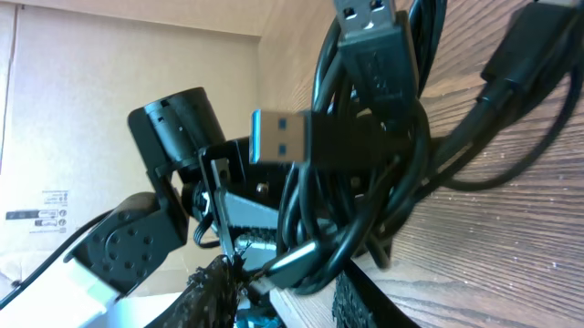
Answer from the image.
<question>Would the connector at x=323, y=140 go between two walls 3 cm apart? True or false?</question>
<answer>true</answer>
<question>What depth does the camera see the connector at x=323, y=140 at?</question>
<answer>8.2 cm</answer>
